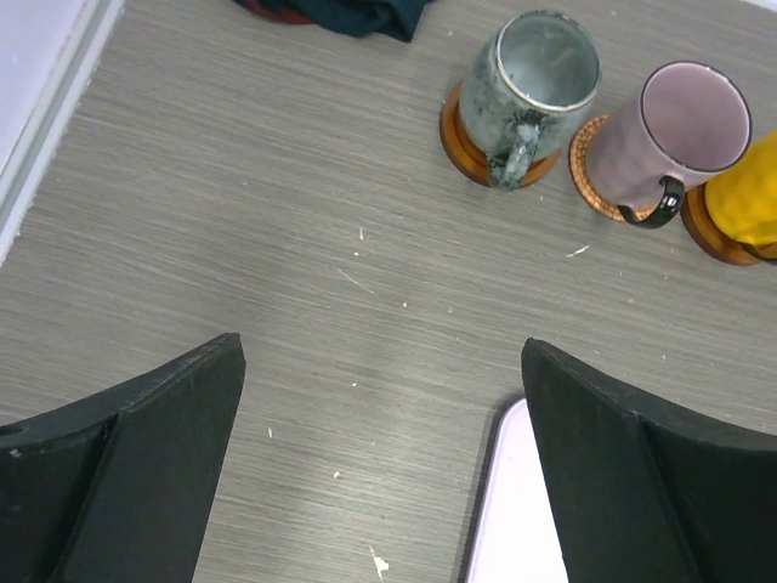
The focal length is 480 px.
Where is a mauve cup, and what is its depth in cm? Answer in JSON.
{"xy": [684, 130], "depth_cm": 38.6}
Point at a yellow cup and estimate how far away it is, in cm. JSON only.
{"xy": [741, 197], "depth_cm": 38.3}
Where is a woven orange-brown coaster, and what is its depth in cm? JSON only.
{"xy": [578, 148], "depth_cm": 42.1}
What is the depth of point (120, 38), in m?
0.386
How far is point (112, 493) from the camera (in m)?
0.078
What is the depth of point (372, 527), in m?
0.337
